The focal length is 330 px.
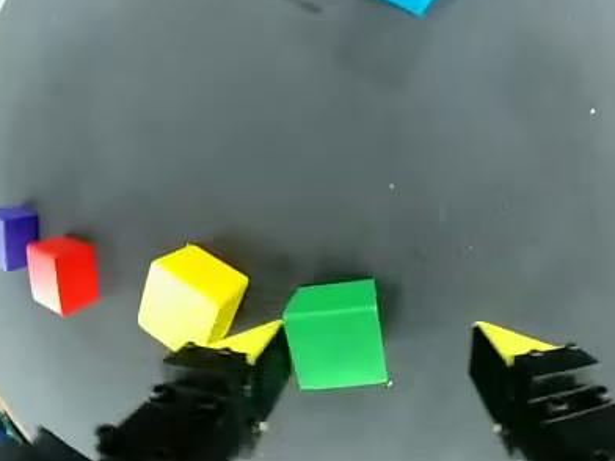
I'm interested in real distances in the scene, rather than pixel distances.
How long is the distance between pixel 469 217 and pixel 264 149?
0.083m

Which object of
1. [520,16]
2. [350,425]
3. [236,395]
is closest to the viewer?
[236,395]

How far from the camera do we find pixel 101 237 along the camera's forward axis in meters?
0.145

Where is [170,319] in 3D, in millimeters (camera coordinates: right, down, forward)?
(-50, 32, 109)

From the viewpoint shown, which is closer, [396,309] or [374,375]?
[374,375]

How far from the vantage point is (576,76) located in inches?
3.72

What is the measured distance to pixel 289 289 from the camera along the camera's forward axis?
0.130 meters

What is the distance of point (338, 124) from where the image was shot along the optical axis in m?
0.117

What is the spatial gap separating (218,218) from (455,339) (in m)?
0.108

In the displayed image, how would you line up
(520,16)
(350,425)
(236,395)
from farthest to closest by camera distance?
(350,425) > (520,16) > (236,395)

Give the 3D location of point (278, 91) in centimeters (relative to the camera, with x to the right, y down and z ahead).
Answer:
(-1.3, -5.3, 11.9)

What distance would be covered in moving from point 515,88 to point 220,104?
0.390 feet

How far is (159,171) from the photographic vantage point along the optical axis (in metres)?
0.133

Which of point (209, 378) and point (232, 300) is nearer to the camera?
point (209, 378)

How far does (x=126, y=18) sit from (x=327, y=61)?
0.116 m

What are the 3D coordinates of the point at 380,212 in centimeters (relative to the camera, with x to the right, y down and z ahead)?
(2.7, -0.7, 11.9)

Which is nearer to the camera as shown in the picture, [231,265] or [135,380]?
[231,265]

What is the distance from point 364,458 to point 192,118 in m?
0.179

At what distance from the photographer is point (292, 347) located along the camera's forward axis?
0.102 meters

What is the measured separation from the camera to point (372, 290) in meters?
0.110

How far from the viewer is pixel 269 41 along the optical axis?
0.384 ft

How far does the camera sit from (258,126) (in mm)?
123
